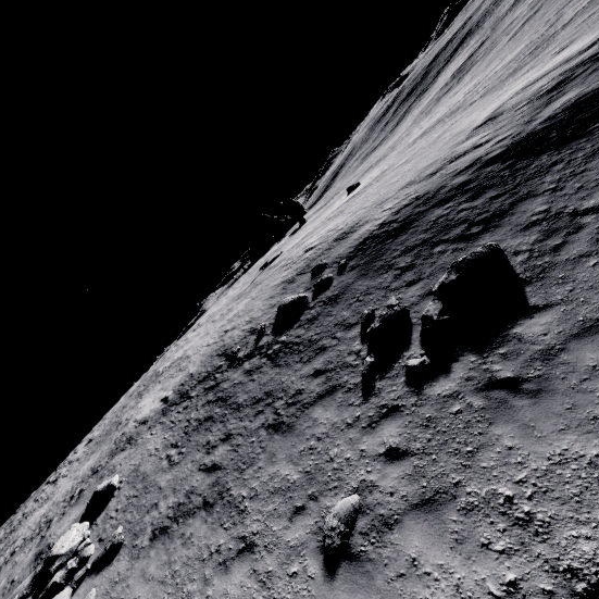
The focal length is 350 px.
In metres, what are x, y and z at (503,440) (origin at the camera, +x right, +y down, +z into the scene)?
(3.35, 2.31, 5.82)

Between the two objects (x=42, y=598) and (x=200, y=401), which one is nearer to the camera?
(x=42, y=598)

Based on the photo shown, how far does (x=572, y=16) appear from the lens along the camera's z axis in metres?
20.6

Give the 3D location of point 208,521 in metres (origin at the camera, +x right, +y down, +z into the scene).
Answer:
(-2.29, 5.52, 8.96)

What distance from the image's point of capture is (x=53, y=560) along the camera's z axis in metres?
11.1

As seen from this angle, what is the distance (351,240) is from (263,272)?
18.4m

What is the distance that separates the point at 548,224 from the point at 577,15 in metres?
21.3

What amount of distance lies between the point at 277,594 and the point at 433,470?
349 cm

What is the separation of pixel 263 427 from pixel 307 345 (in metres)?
3.39

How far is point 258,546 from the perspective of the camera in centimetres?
740

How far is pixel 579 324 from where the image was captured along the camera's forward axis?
6.40 m

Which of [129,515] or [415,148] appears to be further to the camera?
[415,148]

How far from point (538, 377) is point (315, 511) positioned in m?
4.92

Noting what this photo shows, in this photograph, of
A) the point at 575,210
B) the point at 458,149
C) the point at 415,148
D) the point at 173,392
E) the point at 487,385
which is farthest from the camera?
the point at 415,148

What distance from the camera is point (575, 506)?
4623 mm

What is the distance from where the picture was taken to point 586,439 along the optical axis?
5066 mm

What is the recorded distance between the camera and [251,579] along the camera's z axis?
689 cm

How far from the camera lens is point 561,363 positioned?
610cm

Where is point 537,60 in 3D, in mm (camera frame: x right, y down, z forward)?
(13858, -13963, 19652)

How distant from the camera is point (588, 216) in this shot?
26.4 feet

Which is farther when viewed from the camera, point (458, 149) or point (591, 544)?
point (458, 149)

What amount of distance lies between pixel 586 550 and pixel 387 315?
6.52 m

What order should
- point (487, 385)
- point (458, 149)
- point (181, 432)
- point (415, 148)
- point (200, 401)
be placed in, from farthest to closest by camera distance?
1. point (415, 148)
2. point (458, 149)
3. point (200, 401)
4. point (181, 432)
5. point (487, 385)
